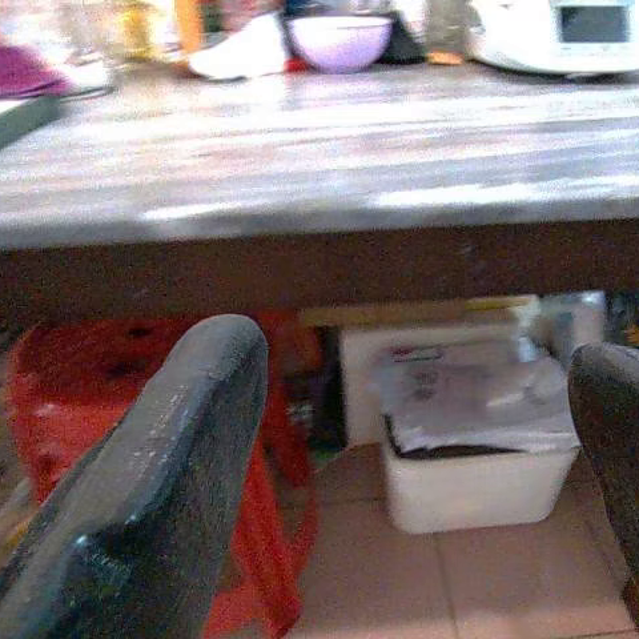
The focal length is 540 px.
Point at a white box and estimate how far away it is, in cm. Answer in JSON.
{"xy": [502, 489], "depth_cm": 89.2}
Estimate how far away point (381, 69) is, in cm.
77.6
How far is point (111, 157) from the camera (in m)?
0.42
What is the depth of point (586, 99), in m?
0.62
